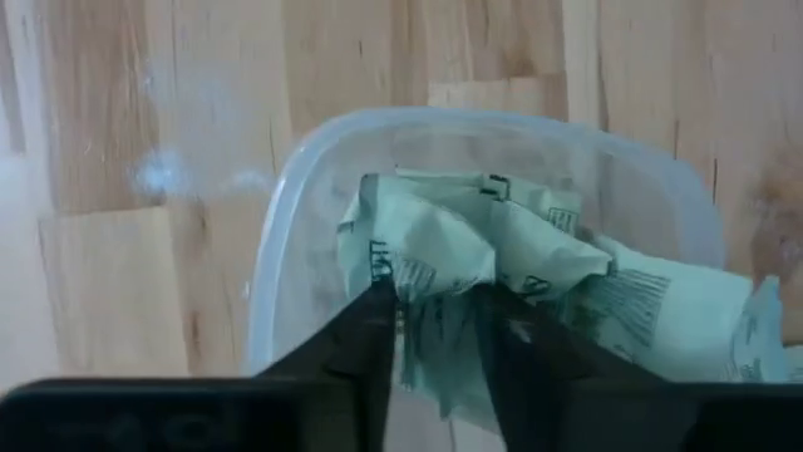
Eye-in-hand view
Distance between end-effector fingertips and the bin seen at 289,200 in centimetres? Leave out the unit.
6.0
